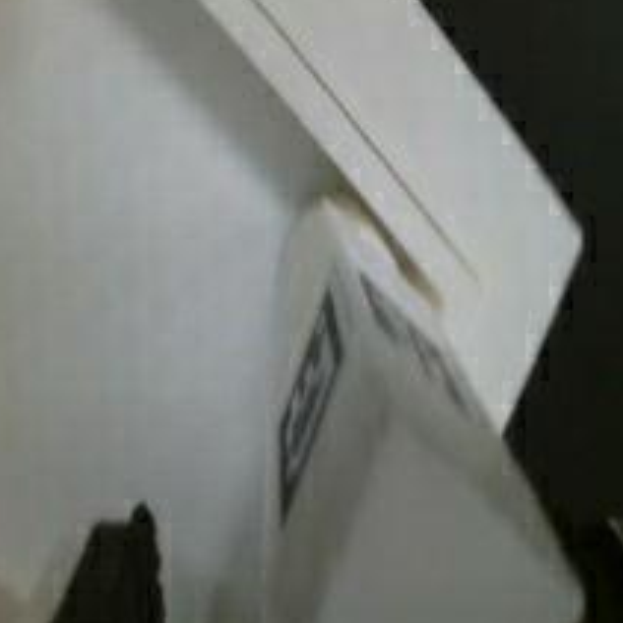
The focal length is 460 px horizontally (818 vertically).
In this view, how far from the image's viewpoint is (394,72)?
10.8 centimetres

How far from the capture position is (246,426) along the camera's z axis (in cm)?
15.2

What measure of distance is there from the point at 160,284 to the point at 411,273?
0.243 ft

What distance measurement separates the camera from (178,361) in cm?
14.6

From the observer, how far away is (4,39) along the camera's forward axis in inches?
4.91

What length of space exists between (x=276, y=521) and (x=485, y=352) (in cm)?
6.9

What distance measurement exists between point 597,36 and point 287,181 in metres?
0.097

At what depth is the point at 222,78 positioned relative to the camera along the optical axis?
131 mm

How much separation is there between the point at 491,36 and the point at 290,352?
8.9 cm

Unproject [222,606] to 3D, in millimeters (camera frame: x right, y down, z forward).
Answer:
(-31, 58, 164)

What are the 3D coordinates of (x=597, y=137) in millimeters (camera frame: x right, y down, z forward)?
(90, -31, 146)

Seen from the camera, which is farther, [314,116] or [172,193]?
[172,193]

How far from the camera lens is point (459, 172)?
0.114m

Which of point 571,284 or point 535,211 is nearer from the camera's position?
point 535,211

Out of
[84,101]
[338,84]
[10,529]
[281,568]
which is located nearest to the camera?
[281,568]

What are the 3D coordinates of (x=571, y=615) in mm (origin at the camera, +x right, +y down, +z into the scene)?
(34, 22, 60)

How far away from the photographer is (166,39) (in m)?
0.128

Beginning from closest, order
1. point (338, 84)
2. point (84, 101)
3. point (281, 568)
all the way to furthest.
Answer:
point (281, 568)
point (338, 84)
point (84, 101)

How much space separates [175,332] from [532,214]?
10.3cm

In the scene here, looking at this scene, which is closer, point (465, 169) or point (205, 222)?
point (465, 169)

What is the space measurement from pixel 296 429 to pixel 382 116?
50 millimetres

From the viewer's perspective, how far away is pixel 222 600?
16.3cm

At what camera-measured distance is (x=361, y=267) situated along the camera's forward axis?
0.094 metres
